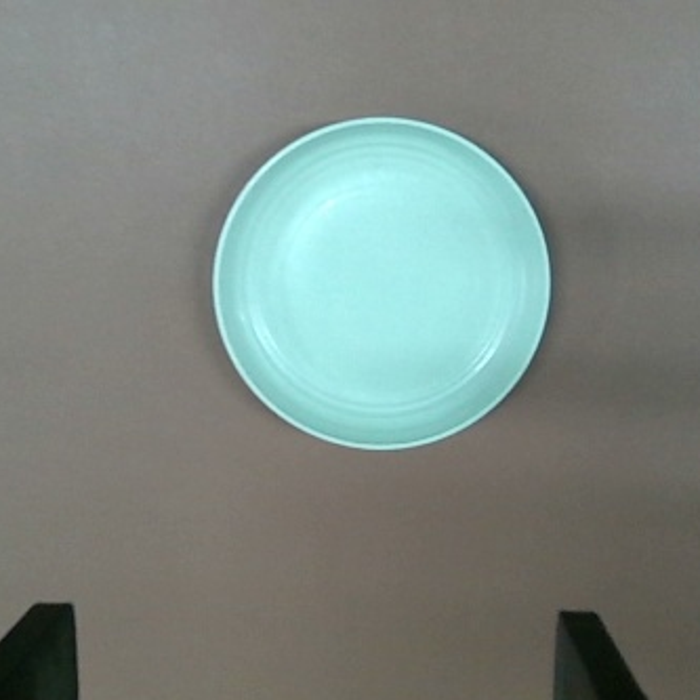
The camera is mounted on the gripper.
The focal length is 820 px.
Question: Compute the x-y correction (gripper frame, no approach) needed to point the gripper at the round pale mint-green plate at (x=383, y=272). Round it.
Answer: Move the gripper 2 centimeters right and 8 centimeters up.

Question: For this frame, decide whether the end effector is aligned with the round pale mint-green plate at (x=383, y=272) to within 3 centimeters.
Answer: no

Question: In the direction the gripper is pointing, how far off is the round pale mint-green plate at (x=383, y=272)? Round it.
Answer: The round pale mint-green plate at (x=383, y=272): 35 centimeters.

